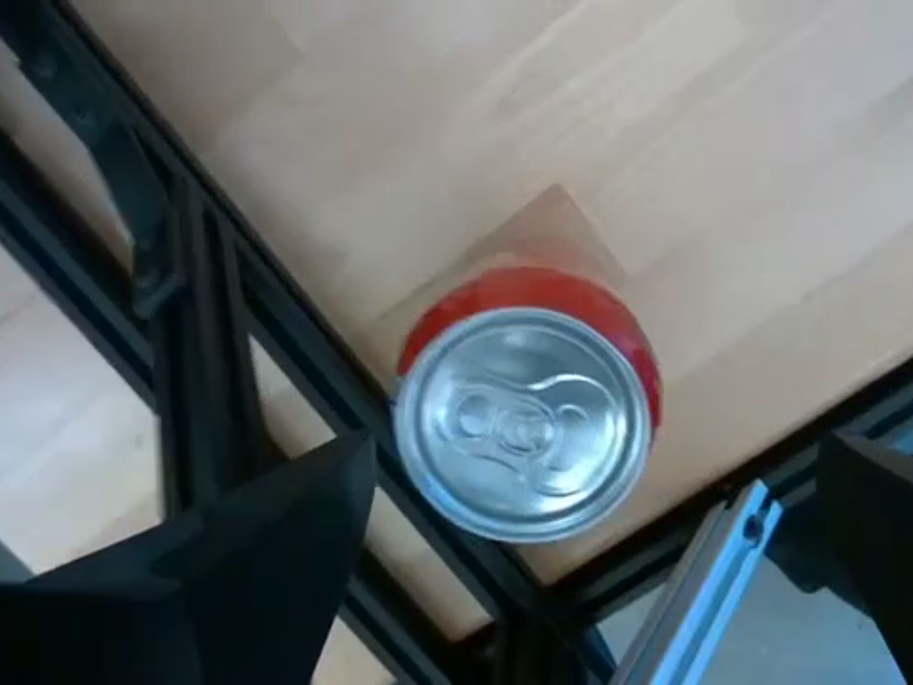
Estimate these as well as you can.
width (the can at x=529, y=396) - 0.058 m.
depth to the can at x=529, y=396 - 0.132 m.
